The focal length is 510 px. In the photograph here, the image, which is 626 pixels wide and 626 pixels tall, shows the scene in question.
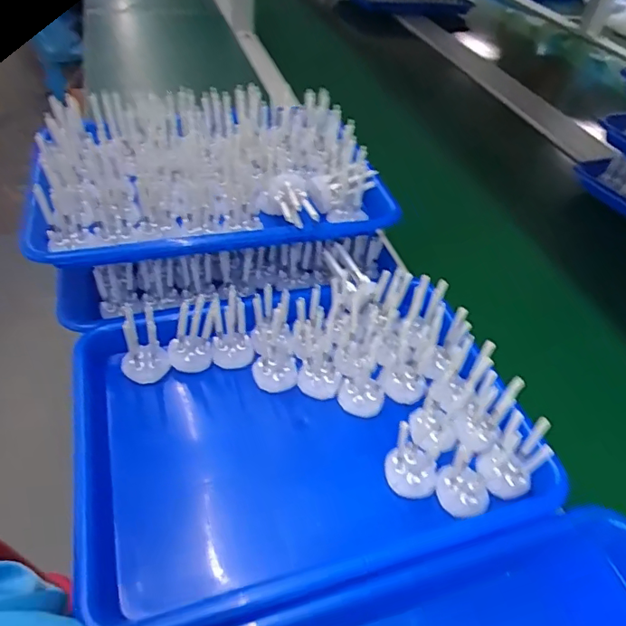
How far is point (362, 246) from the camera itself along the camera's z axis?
0.519 m

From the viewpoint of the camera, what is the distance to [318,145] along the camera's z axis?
1.833 feet

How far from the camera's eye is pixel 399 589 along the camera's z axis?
0.323 m

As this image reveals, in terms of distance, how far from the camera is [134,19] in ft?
3.514

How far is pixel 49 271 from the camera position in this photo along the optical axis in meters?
1.524

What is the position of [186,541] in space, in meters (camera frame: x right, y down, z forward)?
(-0.086, 0.156, 0.351)

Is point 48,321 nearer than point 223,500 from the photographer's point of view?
No

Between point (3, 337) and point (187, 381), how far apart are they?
5.068 feet

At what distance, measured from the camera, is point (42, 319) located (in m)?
1.630

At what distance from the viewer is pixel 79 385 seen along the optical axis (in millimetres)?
416

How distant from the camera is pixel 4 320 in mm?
1650

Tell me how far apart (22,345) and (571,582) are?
1.764 metres

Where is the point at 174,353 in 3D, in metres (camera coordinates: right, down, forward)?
(-0.116, 0.034, 0.428)

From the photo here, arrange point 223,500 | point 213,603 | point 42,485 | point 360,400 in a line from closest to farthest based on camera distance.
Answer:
point 213,603
point 223,500
point 360,400
point 42,485

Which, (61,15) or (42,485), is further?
(42,485)

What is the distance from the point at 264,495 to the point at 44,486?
1.763 meters

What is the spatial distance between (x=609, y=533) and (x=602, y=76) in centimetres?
167.4

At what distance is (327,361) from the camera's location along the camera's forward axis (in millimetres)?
441

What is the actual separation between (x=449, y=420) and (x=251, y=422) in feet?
0.520

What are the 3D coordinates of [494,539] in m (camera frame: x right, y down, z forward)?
(0.121, 0.151, 0.342)

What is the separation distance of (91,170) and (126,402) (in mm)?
230

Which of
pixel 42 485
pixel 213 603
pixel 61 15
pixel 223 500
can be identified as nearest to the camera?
pixel 213 603
